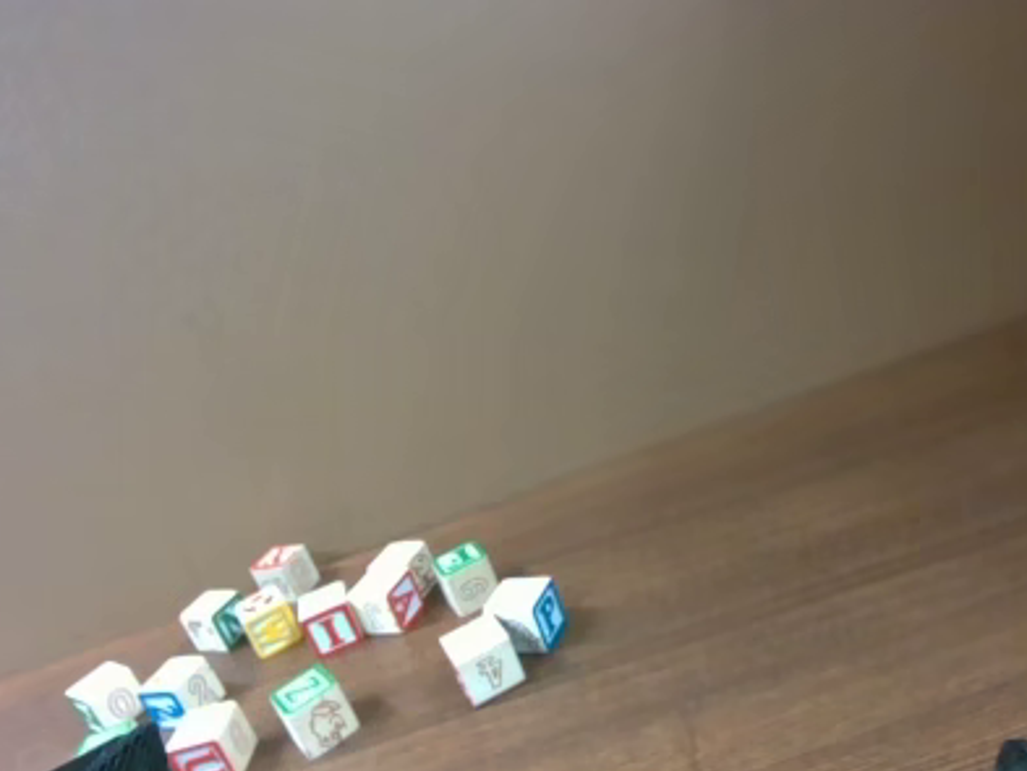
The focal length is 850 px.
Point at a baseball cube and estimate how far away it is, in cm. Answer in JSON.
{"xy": [309, 701], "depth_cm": 42.9}
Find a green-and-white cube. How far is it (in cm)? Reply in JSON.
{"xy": [466, 576], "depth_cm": 50.4}
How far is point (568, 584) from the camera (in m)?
0.513
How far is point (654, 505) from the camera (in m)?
0.567
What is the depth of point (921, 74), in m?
0.589
